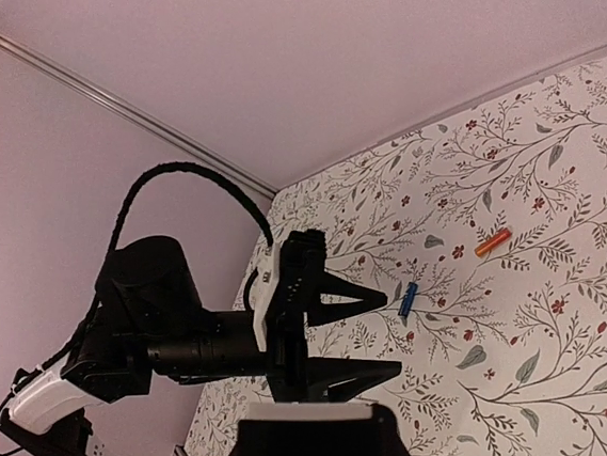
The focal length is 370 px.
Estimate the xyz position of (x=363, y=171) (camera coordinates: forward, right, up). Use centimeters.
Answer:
(64.9, 10.8, 10.2)

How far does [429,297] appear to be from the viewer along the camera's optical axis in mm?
392

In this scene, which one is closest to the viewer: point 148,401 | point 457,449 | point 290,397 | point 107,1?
point 290,397

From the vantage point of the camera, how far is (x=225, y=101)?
2.356 feet

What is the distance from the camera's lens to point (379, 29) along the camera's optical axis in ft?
1.465

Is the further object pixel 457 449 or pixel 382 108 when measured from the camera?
pixel 382 108

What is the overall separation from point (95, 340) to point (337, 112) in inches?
21.07

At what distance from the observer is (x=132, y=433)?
0.730 m

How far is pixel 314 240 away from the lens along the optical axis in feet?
0.748

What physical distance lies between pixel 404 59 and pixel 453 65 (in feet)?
0.236

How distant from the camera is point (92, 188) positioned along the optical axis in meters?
0.780

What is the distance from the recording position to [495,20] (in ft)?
1.186

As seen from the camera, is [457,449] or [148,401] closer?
[457,449]

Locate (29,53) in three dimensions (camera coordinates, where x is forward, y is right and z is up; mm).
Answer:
(698, -726, 460)

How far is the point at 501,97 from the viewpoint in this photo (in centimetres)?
42.5

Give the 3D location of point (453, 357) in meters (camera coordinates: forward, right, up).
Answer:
(0.327, 0.150, -0.129)

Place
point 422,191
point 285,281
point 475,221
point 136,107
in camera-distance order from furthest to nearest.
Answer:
point 136,107
point 422,191
point 475,221
point 285,281

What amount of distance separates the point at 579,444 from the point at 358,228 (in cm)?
44.2

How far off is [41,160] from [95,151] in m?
0.144

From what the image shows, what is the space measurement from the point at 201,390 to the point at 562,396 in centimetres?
82.7

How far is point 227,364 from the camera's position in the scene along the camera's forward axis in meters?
0.269

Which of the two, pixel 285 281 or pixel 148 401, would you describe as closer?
pixel 285 281

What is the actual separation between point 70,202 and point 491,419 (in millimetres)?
897
